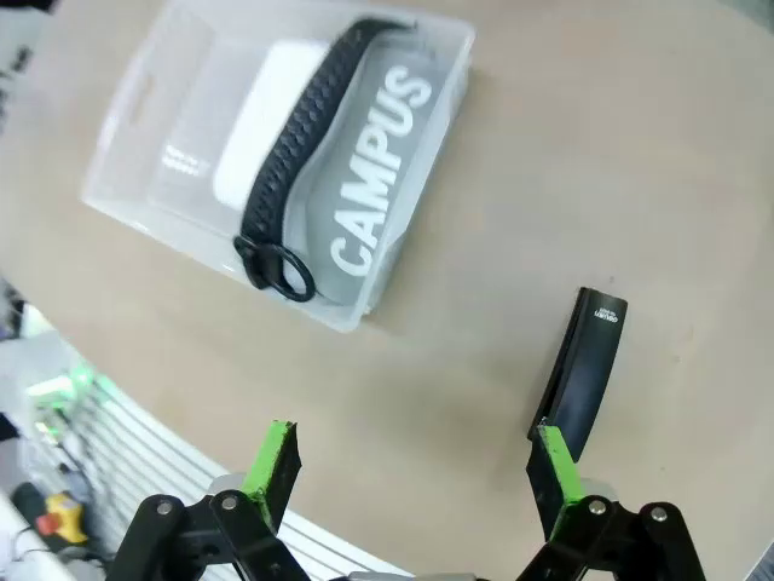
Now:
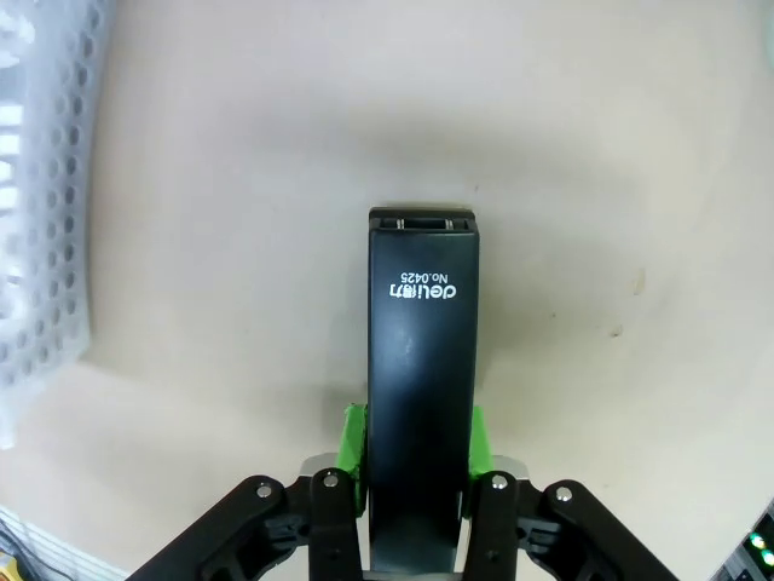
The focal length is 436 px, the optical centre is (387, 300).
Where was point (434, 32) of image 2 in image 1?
[611, 190]
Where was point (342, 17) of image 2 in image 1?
[571, 173]
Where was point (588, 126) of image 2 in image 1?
[673, 247]
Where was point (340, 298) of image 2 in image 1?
[543, 311]
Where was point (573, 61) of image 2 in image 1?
[671, 214]
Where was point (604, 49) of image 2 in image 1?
[686, 209]
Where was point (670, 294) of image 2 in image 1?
[708, 344]
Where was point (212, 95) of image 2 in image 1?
[501, 193]
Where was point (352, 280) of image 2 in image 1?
[552, 303]
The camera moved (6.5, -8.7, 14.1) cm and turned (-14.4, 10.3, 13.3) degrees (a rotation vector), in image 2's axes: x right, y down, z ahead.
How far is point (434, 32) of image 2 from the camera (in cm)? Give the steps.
Same point in image 1: (611, 190)
Lens distortion: too large to triangulate
Depth: about 12.9 cm
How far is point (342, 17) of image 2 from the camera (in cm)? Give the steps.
Same point in image 1: (571, 173)
Lens distortion: too large to triangulate
Depth: about 12.8 cm
